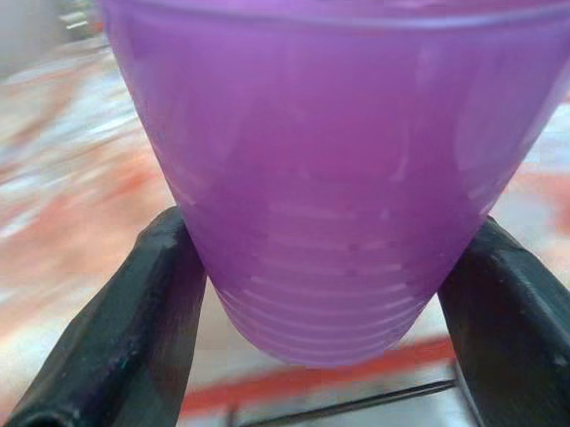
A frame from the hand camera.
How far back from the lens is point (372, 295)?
6.9cm
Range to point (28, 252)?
21.8cm
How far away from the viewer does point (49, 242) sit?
22.4cm
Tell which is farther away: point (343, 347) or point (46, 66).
Point (46, 66)
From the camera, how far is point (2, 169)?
32.7cm
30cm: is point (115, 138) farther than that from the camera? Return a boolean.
True
